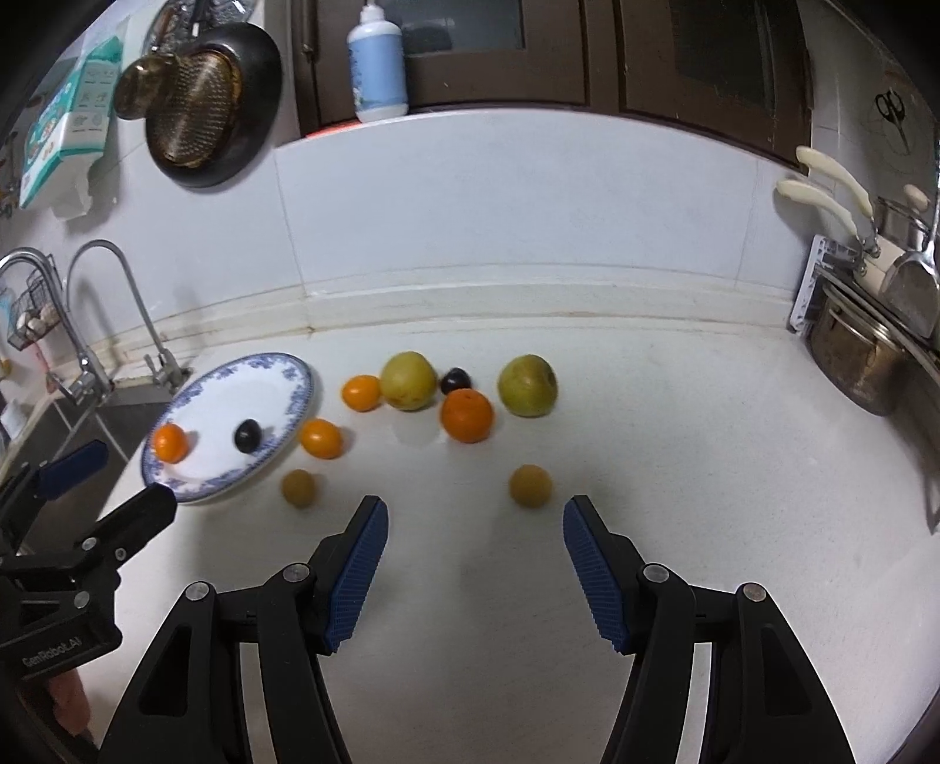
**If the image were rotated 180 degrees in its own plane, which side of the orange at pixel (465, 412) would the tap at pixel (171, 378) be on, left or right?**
right

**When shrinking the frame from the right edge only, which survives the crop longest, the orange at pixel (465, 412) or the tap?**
the tap

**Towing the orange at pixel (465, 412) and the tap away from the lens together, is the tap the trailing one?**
no

